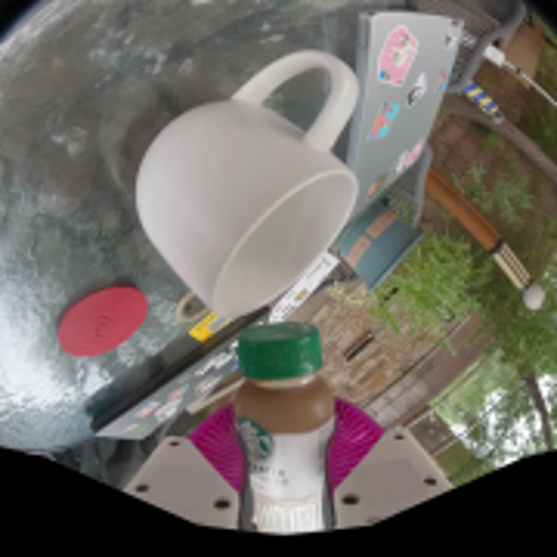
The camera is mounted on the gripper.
**Question:** Between pixel (385, 295) and pixel (82, 403), how far is it, in cm? Roughly is fine.
**Answer:** roughly 48 cm

**Question:** Please give distance of pixel (437, 131) from pixel (159, 94). Use cm. Roughly is fine.
**Answer:** roughly 375 cm

**Question:** Let me know the depth of pixel (307, 227). Use cm. Roughly is fine.
**Answer:** roughly 15 cm

**Question:** What's the length of the vector from pixel (109, 456) to pixel (140, 196), in cm? Roughly is fine.
**Answer:** roughly 67 cm

